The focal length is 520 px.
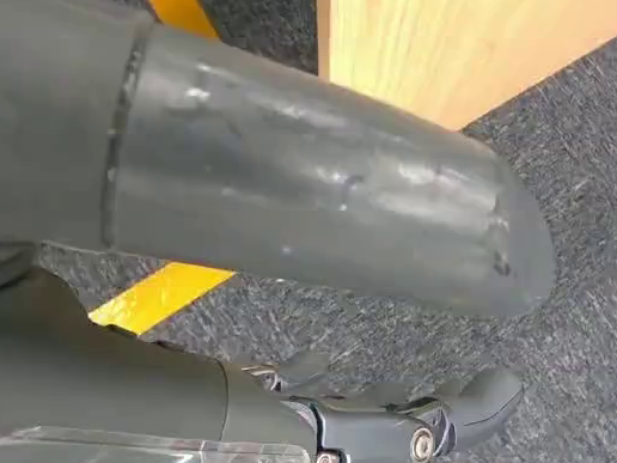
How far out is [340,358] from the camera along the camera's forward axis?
2.225 feet

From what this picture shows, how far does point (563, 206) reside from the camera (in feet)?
2.305

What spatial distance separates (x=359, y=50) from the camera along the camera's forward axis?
1.060 ft

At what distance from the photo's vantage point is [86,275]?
27.57 inches

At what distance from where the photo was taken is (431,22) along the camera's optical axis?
1.118 feet

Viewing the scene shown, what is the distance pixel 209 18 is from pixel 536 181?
512 millimetres

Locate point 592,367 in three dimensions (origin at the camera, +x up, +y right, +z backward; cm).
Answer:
(-19.0, 39.6, -66.5)

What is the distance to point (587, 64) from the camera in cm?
73.7

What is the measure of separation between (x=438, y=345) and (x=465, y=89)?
336 millimetres

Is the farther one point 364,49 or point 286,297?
point 286,297

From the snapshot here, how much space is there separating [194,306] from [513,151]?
1.604ft

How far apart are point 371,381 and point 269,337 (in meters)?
0.145

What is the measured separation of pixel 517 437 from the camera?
25.81 inches

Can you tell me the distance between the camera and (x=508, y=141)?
0.720m

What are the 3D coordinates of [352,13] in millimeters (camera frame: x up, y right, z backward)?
(116, 24, -279)

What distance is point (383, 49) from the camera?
0.342 metres

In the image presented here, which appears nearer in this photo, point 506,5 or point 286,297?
point 506,5

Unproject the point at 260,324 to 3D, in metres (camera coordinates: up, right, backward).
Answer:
(-0.122, -0.060, -0.687)

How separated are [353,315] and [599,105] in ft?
1.580

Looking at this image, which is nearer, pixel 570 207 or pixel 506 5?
pixel 506 5

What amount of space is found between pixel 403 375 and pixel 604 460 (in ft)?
1.000
